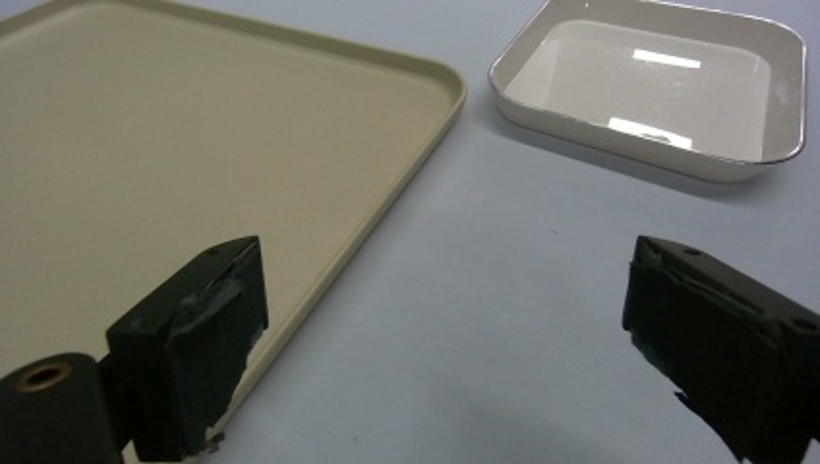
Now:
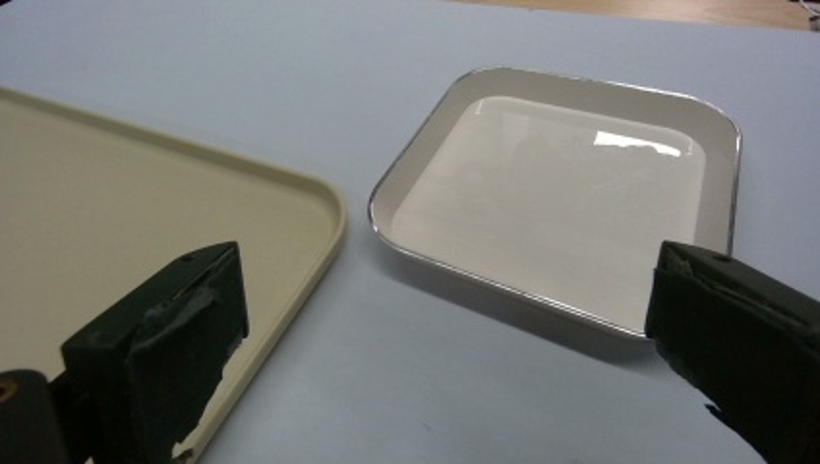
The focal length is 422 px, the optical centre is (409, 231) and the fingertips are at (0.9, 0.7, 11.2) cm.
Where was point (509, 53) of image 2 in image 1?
out of view
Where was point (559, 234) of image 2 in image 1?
[651, 113]
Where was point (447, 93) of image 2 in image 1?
[547, 6]
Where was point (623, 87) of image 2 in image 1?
[697, 10]
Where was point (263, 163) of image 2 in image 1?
[383, 50]
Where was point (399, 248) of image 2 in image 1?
[519, 103]
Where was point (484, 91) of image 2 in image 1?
[569, 13]
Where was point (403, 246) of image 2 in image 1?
[523, 102]
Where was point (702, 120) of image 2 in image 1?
[770, 39]
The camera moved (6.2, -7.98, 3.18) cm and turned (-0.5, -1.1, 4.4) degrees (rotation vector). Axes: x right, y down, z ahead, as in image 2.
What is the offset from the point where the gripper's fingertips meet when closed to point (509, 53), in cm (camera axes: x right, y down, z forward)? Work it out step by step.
Same point in image 1: out of view, so can't triangulate
Depth ≈ 30.8 cm
Right of the camera = (x - centre x) · depth / focal length = (509 - 409) · 30.8 / 422 = 7.3 cm
Down from the camera = (y - centre y) · depth / focal length = (53 - 231) · 30.8 / 422 = -13.0 cm
Offset = (right, down, depth) - fingertips = (7.3, -13.0, 30.8) - (0.9, 0.7, 11.2) = (6.4, -13.7, 19.6) cm
Would the fingertips close on that exact spot? no
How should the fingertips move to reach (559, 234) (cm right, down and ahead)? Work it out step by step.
Same point in image 1: (651, 113)
Lens distortion: small
With the camera's turn undone = (651, 113) rotated by (0.5, 1.1, -4.4) degrees = (652, 89)
Disparity in y = 89 - 234 = -145 px
Pixels from centre = 89 - 231 = -142 px
Depth = (focal length · move down - pixels from centre · move ahead) / disparity = (422 · (-7.98) - (-142) · 3.18) / (-145) = (-3367.56 - (-451.56)) / (-145) = -2916 / (-145) = 20.1 cm
Right of the camera = (x - centre x) · depth / focal length = (559 - 409) · 20.1 / 422 = 7.1 cm
Down from the camera = (y - centre y) · depth / focal length = (234 - 231) · 20.1 / 422 = 0.1 cm
Offset = (right, down, depth) - fingertips = (7.1, 0.1, 20.1) - (0.9, 0.7, 11.2) = (6.2, -0.6, 8.9) cm
Would the fingertips close on that exact spot? no
